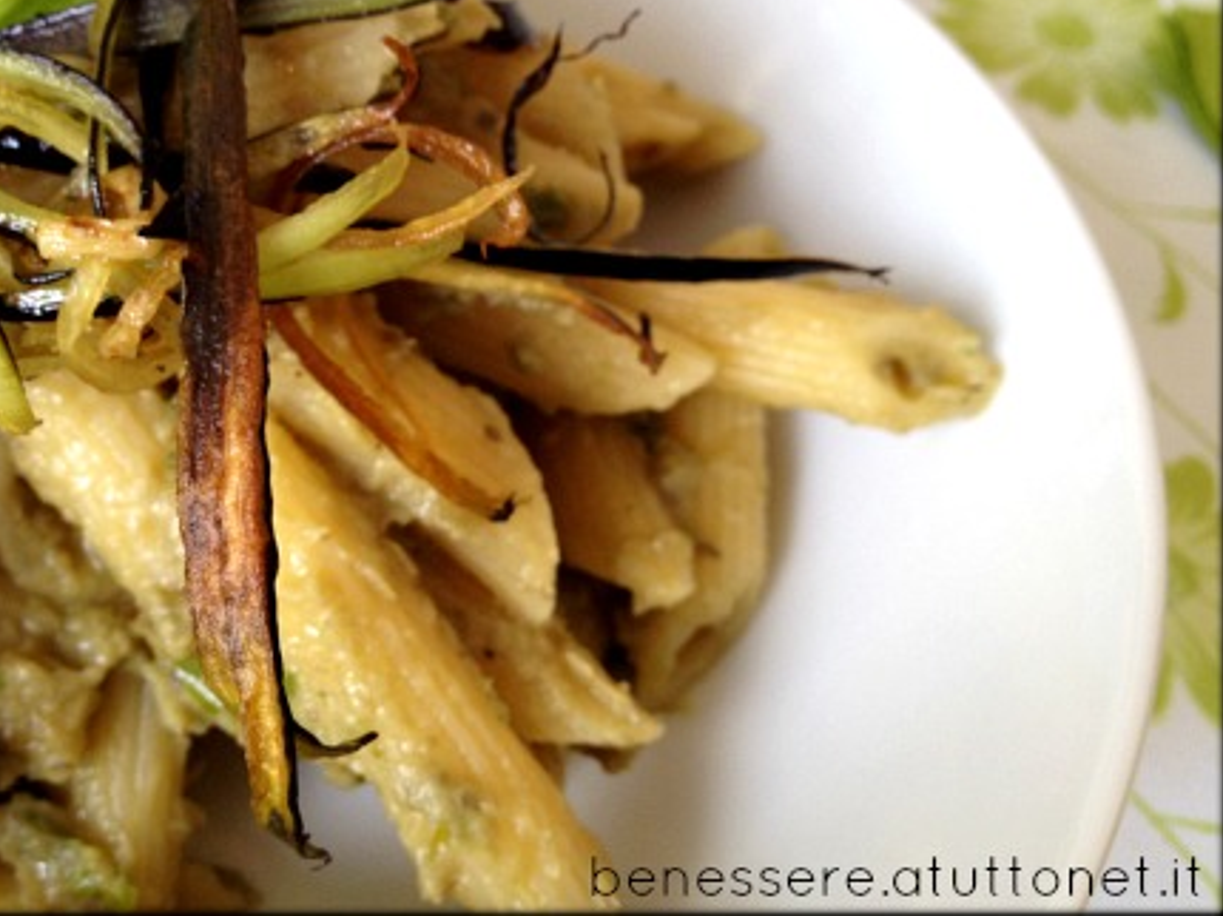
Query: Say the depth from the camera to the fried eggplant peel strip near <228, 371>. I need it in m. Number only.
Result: 0.182
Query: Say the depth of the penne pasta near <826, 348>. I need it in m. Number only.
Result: 0.241
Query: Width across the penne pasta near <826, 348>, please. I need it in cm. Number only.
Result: 1.2
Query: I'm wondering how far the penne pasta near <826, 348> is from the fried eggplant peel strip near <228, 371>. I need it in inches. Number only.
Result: 3.1
